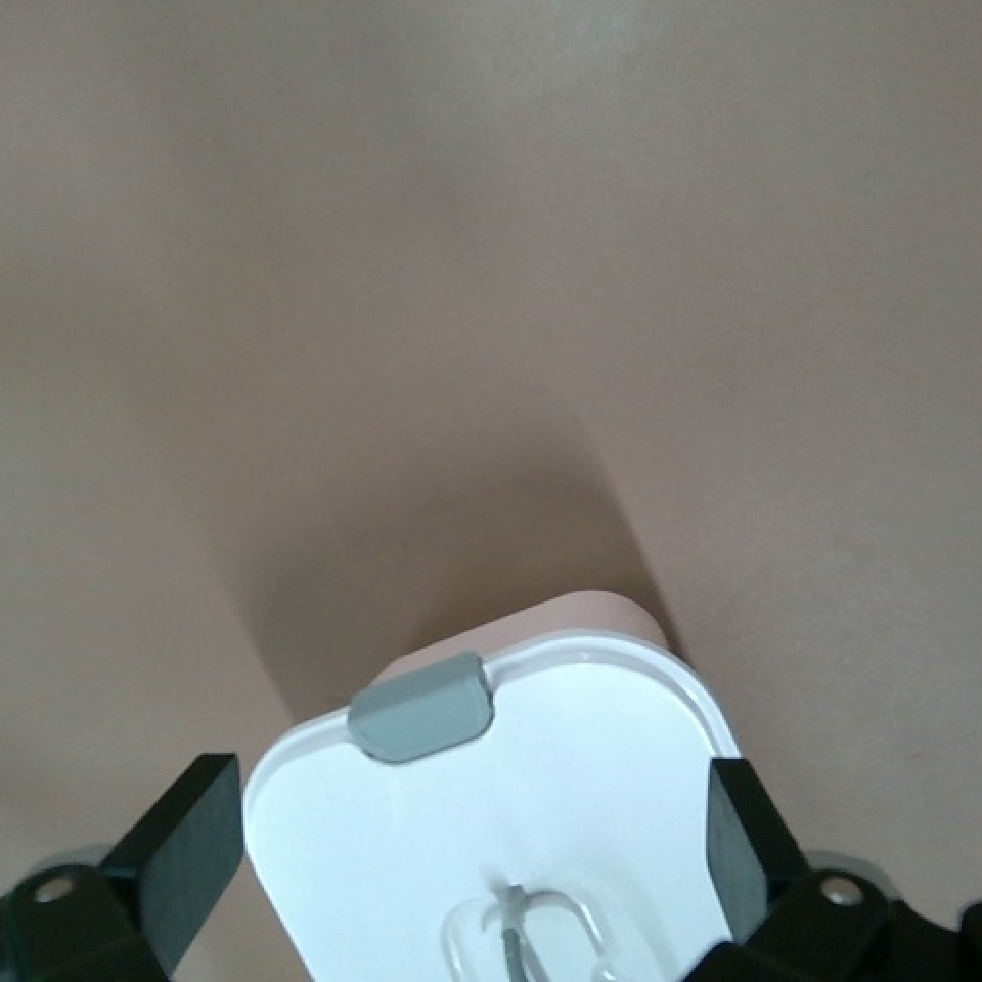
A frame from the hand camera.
Question: How far is the lid at (492, 819) in front of your fingers, counting only the direction they point? I need it in centimetres. Reply in plain English.
Answer: Around 18.2cm forward.

Question: As the gripper's camera sees it, which way, up or down, to aim at the lid at (492, 819)? Reply in plain English.
Answer: Needs to go down.

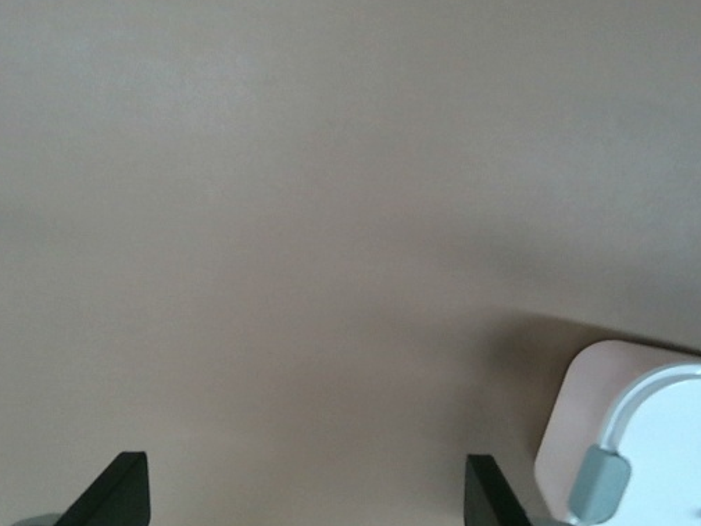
Question: How far is the lid at (679, 475) in front of your fingers, counting only the direction they point? I need it in centimetres. Reply in plain English.
Answer: Around 27.0cm forward.

